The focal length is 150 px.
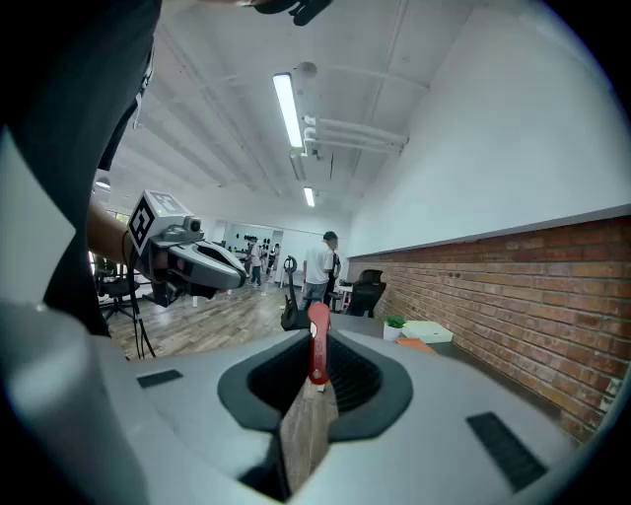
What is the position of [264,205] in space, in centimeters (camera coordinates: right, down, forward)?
(-182.2, -180.0, 496.7)

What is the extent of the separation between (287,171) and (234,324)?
3711mm

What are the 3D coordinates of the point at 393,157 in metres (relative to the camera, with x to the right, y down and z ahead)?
(1.215, -1.549, 1.918)

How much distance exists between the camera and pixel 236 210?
4.819 metres

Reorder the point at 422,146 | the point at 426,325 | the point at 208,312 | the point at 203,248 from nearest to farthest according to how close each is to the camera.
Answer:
the point at 203,248 < the point at 426,325 < the point at 422,146 < the point at 208,312

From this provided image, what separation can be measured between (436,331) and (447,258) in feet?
1.846

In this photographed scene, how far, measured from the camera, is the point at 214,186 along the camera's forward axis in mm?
4666

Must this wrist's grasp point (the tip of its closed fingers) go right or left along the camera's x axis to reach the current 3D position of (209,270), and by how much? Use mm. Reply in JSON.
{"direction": "left", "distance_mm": 124}

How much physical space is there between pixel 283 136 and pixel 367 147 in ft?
5.402

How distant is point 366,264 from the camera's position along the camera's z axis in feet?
10.446

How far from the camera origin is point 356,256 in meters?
3.871

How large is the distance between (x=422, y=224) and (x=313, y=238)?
4.133 m

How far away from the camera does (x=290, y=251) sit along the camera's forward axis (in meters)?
5.103

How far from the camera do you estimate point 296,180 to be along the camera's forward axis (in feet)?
13.216

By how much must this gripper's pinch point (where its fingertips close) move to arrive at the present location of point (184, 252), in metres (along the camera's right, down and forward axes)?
(-0.161, -0.059, 0.048)

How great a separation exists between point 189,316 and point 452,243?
3.306 m

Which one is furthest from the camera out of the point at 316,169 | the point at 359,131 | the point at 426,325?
the point at 316,169

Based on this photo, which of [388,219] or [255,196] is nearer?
[388,219]

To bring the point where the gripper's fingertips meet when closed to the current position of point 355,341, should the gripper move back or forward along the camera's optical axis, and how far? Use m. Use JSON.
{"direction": "back", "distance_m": 0.026}

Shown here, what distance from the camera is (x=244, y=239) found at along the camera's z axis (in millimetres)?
5038

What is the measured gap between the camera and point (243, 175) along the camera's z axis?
3.930 meters

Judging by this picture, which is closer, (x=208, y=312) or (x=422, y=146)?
(x=422, y=146)

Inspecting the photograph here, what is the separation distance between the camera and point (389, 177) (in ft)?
6.700

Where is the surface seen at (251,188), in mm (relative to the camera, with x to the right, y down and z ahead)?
(-2256, -2373, 4728)

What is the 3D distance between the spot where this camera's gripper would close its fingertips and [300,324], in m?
1.560

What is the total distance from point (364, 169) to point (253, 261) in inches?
161.72

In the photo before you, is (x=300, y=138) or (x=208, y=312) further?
(x=208, y=312)
